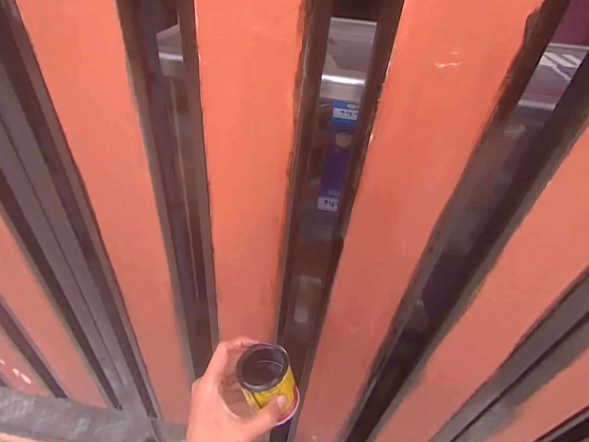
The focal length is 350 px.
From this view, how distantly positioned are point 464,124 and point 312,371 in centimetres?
49.6

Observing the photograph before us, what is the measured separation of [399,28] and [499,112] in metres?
0.113

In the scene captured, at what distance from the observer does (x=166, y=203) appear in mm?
429

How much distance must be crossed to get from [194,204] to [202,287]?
162mm

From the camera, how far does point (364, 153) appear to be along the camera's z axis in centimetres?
34.6

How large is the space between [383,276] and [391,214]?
0.341 ft

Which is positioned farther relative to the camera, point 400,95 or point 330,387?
point 330,387

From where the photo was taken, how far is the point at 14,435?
49.99 inches

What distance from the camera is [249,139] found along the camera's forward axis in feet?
1.172

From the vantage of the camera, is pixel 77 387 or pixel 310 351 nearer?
pixel 310 351

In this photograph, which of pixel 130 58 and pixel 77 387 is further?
pixel 77 387

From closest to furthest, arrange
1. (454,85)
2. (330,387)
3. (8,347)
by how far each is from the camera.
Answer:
1. (454,85)
2. (330,387)
3. (8,347)

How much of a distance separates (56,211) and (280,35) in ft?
1.289

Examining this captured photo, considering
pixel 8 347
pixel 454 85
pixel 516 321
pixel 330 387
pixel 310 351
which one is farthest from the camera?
pixel 8 347

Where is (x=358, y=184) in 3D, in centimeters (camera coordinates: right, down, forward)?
(6.6, -3.9, 36.8)

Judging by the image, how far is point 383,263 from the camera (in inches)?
17.53

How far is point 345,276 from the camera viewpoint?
465mm

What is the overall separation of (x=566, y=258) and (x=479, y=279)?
10.0 cm

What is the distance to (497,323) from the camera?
52.5 centimetres

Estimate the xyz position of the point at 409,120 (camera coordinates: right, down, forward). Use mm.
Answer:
(104, -91, 320)

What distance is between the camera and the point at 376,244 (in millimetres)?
424

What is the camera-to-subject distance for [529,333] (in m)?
0.484

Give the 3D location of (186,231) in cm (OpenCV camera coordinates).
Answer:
(-14.3, 1.3, 45.7)
